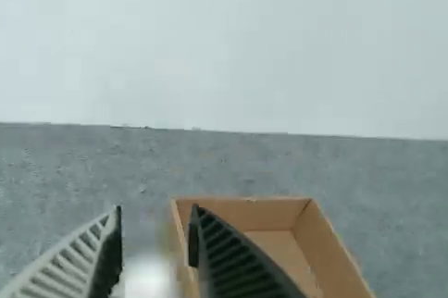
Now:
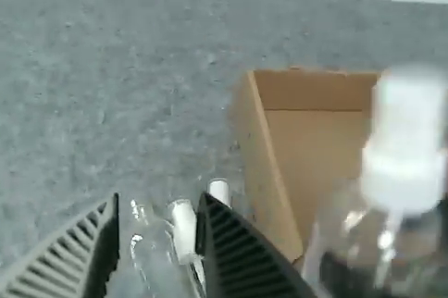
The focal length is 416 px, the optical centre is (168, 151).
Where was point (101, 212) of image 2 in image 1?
on the gripper
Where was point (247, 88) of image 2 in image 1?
[170, 215]
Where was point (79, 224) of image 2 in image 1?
on the gripper
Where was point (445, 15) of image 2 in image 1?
[333, 145]
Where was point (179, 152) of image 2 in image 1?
hidden
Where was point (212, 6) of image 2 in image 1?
[141, 142]
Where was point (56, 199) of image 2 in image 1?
out of view
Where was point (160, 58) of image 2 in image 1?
[95, 189]
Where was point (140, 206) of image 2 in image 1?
out of view
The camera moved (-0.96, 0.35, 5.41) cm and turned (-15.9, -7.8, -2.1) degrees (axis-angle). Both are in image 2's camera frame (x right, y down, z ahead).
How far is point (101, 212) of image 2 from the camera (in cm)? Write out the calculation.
In image 1: it moves with the camera, so can't triangulate
Depth ≈ 12.0 cm
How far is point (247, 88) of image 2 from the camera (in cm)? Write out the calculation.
In image 1: (170, 215)
Lens distortion: small
Without the rotation = (170, 215) rotated by (15.9, 7.8, 2.1) degrees = (227, 100)
Parallax in x = 227 - 247 = -20 px
Pixels from centre = 227 - 168 = 59 px
Depth = (focal length · move right - pixels from centre · move ahead) / parallax = (416 · (-0.96) - 59 · 5.41) / (-20) = (-399.36 - 319.19) / (-20) = -718.55 / (-20) = 35.9 cm
